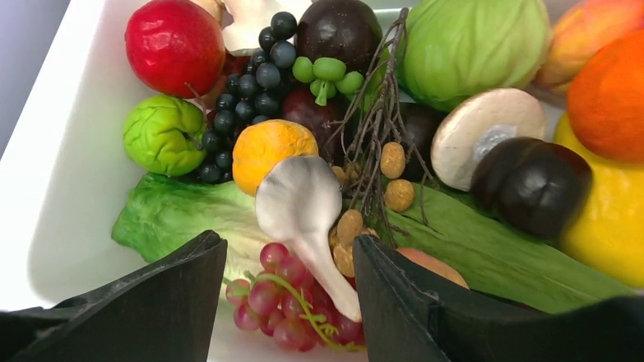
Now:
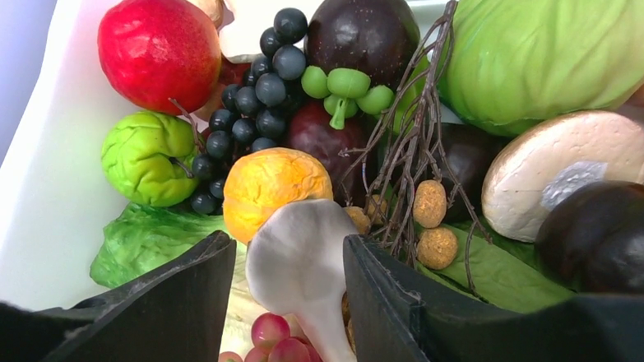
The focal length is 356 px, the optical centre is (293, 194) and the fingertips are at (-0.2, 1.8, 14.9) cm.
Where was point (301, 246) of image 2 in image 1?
[297, 188]
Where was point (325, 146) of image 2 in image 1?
[311, 121]
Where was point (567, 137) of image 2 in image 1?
[486, 106]
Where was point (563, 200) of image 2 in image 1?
[488, 154]
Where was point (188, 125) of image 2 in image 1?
[197, 107]
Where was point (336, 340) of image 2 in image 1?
[325, 261]
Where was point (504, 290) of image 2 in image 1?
[449, 224]
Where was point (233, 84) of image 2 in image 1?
[233, 74]
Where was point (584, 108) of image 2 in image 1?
[499, 86]
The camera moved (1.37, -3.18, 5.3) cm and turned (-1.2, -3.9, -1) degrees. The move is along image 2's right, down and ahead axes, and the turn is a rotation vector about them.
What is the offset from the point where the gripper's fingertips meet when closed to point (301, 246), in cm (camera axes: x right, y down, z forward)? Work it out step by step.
Match in image 1: (297, 188)
Lens distortion: small
Corrected for the turn = (297, 188) rotated by (1.2, 3.9, 1) degrees = (321, 181)
Parallax in y = 181 - 246 = -65 px
Pixels from centre = 181 - 194 = -13 px
Depth = (focal length * move down - pixels from centre * move ahead) / parallax = (356 * (-3.18) - (-13) * 5.3) / (-65) = (-1132.08 - (-68.9)) / (-65) = -1063.18 / (-65) = 16.4 cm
Right of the camera = (x - centre x) * depth / focal length = (301 - 293) * 16.4 / 356 = 0.4 cm
Down from the camera = (y - centre y) * depth / focal length = (246 - 194) * 16.4 / 356 = 2.4 cm
Offset = (right, down, depth) - fingertips = (0.4, 2.4, 16.4) - (-0.2, 1.8, 14.9) = (0.6, 0.6, 1.5) cm
Between the fingers? maybe
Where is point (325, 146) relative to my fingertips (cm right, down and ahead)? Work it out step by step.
Match in image 1: (311, 121)
Lens distortion: small
Corrected for the turn = (311, 121) rotated by (1.2, 3.9, 1) degrees = (337, 113)
Parallax in y = 113 - 146 = -33 px
Pixels from centre = 113 - 194 = -81 px
Depth = (focal length * move down - pixels from centre * move ahead) / parallax = (356 * (-3.18) - (-81) * 5.3) / (-33) = (-1132.08 - (-429.3)) / (-33) = -702.78 / (-33) = 21.3 cm
Right of the camera = (x - centre x) * depth / focal length = (325 - 293) * 21.3 / 356 = 1.9 cm
Down from the camera = (y - centre y) * depth / focal length = (146 - 194) * 21.3 / 356 = -2.9 cm
Offset = (right, down, depth) - fingertips = (1.9, -2.9, 21.3) - (-0.2, 1.8, 14.9) = (2.1, -4.7, 6.4) cm
Between the fingers? no
